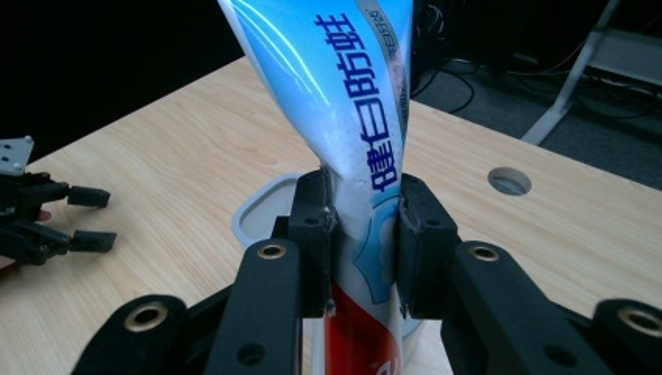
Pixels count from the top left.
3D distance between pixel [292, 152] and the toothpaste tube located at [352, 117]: 40 centimeters
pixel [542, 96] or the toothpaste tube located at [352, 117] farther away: Pixel [542, 96]
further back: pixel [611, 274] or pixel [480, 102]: Pixel [480, 102]
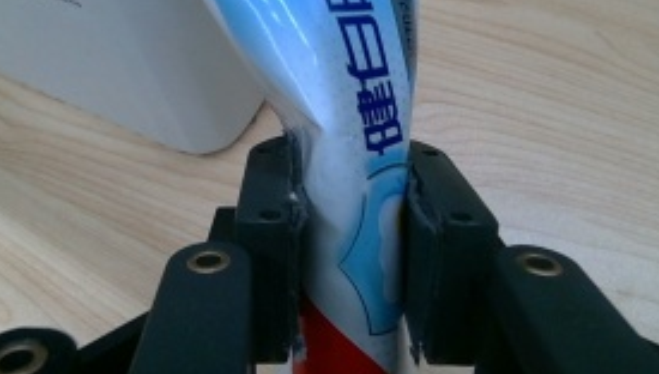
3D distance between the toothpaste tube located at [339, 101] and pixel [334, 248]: 2 centimeters
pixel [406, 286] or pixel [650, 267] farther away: Pixel [650, 267]
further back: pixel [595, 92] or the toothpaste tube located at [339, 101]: Pixel [595, 92]
